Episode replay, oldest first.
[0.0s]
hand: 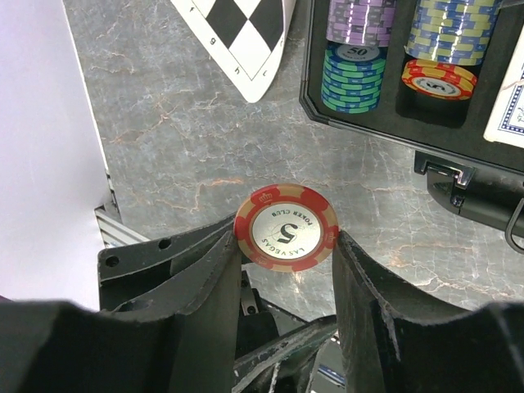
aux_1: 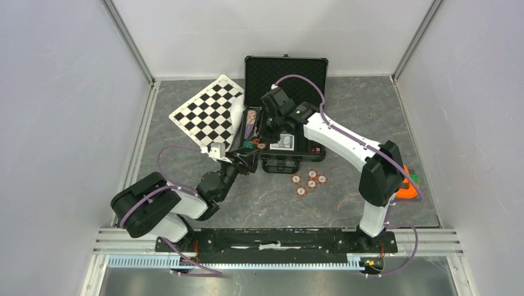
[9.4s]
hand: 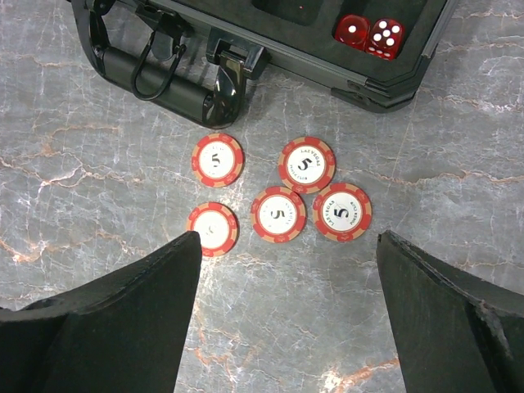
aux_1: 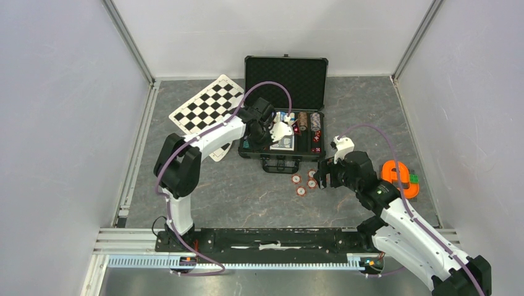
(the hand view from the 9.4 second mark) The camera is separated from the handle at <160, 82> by 25 centimetres.
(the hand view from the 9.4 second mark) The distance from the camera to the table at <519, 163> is 21 centimetres.
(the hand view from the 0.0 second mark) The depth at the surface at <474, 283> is 27 centimetres.
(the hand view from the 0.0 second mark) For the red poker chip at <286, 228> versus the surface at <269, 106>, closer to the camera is the red poker chip at <286, 228>.
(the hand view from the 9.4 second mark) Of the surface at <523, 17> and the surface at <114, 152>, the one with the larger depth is the surface at <114, 152>.
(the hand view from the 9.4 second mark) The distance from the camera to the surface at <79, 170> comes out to 30 centimetres.
